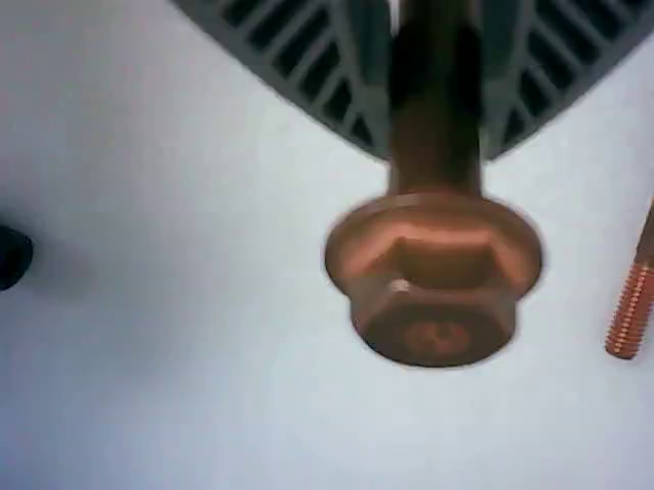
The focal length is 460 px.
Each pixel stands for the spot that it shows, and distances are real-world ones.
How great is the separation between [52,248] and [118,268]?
38 mm

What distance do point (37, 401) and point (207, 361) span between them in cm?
9.6

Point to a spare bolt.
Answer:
[628,306]

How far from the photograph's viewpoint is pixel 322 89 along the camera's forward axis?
7.4 centimetres

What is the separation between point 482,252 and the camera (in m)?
0.065

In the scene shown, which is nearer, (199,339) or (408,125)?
(408,125)

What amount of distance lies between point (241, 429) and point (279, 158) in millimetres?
164

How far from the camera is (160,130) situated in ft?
0.892

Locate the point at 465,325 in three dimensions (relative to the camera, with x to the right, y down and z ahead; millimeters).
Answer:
(21, 12, 66)

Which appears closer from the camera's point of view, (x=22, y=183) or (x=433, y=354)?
(x=433, y=354)

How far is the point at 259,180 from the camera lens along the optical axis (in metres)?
0.279

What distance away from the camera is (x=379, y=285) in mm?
65

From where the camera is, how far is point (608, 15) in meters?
0.060

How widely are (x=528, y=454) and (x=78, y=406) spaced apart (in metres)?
0.279

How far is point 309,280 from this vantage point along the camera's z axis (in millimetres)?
283

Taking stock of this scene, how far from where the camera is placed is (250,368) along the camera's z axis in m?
0.278

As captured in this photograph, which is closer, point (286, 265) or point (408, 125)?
point (408, 125)

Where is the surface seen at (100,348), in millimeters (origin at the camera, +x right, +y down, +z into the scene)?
(-123, 63, 267)
